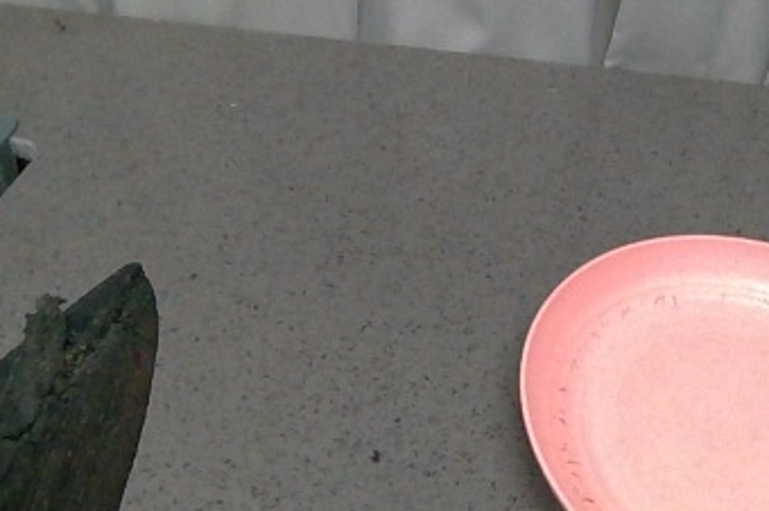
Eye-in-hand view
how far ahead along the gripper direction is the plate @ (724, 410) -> 22.9 centimetres
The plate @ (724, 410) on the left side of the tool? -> no
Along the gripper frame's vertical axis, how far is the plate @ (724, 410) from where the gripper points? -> 26.8 centimetres down
